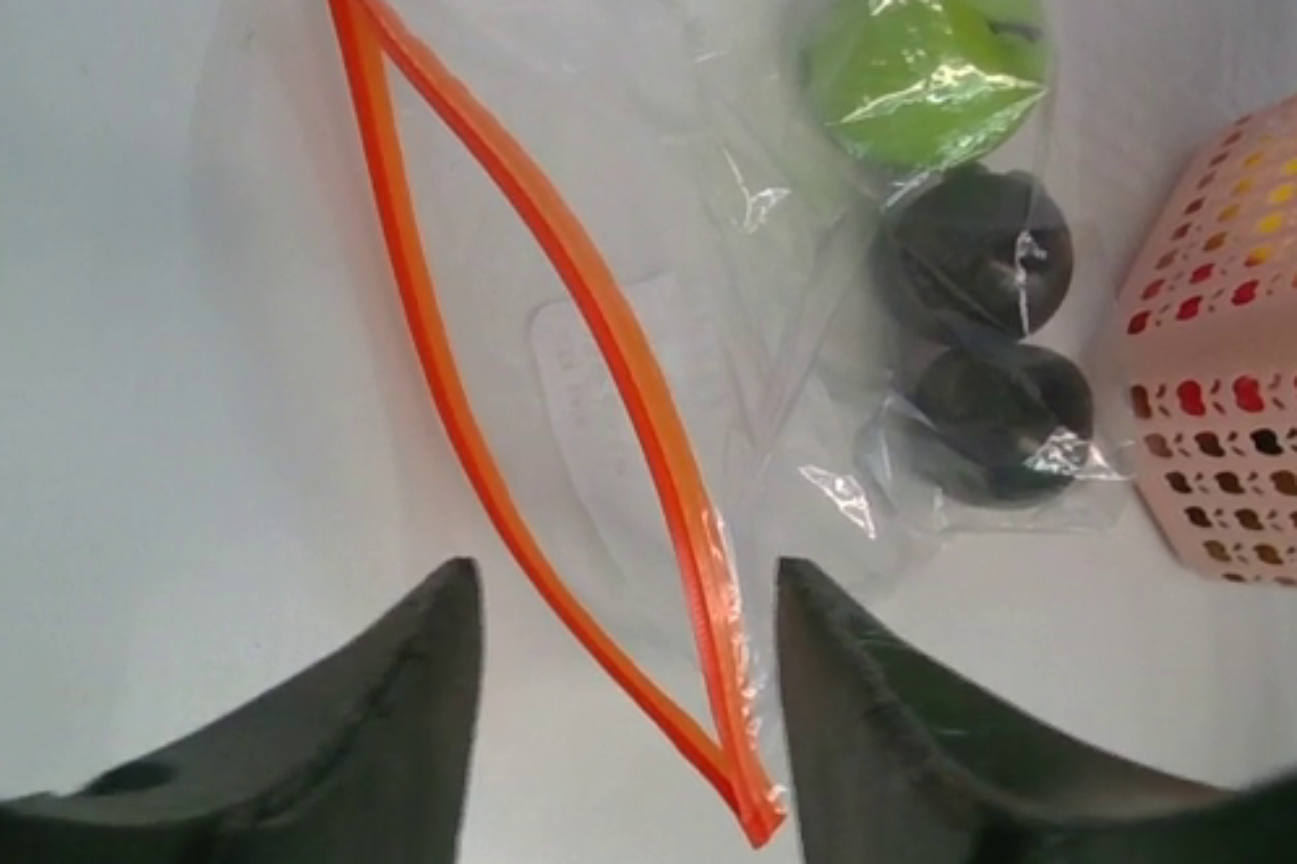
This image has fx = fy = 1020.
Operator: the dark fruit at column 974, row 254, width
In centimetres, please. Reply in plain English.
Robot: Just about 6.5 centimeters.
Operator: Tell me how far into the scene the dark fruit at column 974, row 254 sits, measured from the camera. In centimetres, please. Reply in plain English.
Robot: Approximately 34.6 centimeters.
